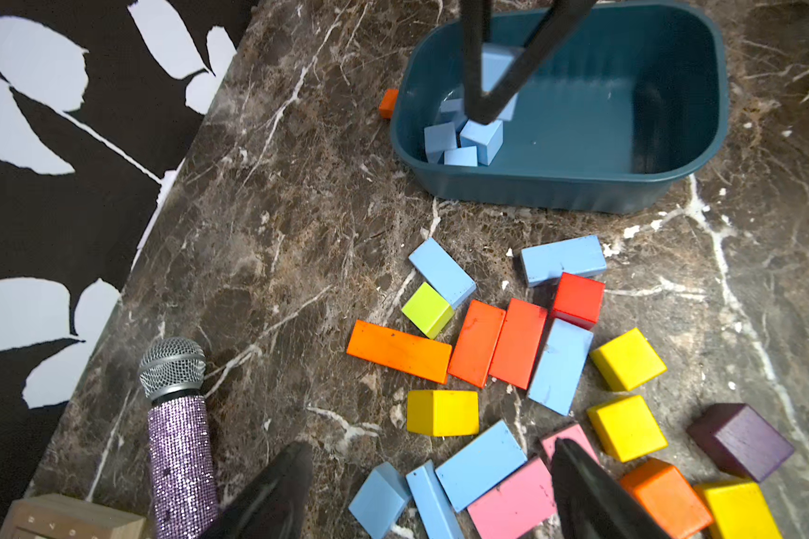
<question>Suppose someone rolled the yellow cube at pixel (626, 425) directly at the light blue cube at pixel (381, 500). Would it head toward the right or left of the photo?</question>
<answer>left</answer>
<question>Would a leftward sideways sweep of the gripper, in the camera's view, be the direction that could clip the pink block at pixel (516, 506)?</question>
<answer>no</answer>
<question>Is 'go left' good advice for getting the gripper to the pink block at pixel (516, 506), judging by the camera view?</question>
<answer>no</answer>
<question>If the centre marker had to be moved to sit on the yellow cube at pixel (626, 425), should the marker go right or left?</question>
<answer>right</answer>
